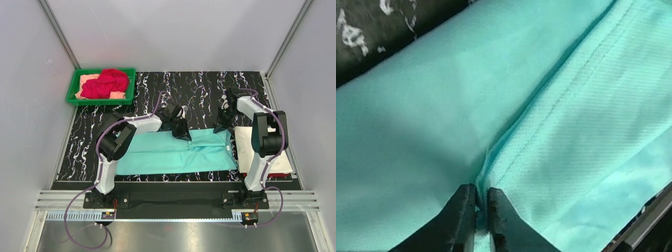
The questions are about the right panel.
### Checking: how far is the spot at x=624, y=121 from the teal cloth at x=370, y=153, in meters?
Approx. 0.130 meters

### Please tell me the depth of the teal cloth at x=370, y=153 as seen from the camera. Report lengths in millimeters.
Approx. 121 millimeters

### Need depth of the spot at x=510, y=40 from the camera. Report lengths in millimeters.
Approx. 143 millimeters

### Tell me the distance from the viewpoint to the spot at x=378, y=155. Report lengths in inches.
Approx. 4.9 inches

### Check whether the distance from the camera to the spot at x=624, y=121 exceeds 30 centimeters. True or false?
False

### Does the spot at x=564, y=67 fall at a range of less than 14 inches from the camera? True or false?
True

